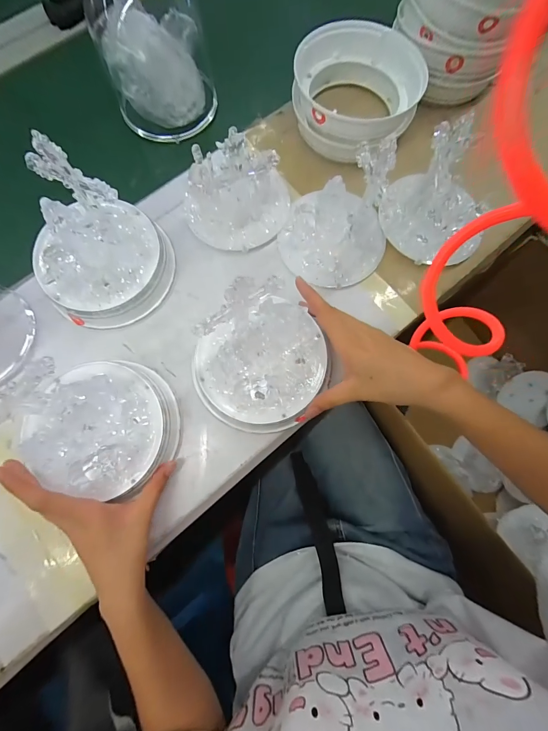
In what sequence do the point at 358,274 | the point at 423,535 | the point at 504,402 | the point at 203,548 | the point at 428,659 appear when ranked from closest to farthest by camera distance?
the point at 428,659
the point at 358,274
the point at 423,535
the point at 504,402
the point at 203,548

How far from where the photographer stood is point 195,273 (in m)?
0.396

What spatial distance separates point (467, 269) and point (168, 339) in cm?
37.3

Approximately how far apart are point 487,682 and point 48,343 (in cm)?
49.8

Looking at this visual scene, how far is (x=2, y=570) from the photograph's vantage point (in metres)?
0.326

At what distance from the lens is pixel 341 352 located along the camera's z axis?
0.987ft

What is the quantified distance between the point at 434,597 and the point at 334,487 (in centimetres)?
16.7

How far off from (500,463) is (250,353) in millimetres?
257

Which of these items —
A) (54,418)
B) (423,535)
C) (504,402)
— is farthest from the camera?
(504,402)

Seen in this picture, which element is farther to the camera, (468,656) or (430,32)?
(430,32)

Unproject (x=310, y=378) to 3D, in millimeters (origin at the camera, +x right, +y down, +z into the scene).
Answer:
(38, 13, 335)

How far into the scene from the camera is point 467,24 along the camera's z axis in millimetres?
374

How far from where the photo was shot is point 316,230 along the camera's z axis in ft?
1.289

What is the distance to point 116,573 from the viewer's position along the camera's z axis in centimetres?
28.5

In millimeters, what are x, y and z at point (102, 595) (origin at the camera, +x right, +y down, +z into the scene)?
(-150, 200, 282)

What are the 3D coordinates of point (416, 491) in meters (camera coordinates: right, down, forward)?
(0.224, 0.199, 0.512)

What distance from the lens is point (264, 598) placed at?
17.04 inches

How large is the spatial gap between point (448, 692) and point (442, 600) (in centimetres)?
14.0

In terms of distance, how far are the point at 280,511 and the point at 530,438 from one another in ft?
1.097

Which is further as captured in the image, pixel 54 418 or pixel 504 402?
pixel 504 402

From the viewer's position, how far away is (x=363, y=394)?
297 mm

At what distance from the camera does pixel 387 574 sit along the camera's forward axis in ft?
1.385

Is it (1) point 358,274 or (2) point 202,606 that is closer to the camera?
(1) point 358,274
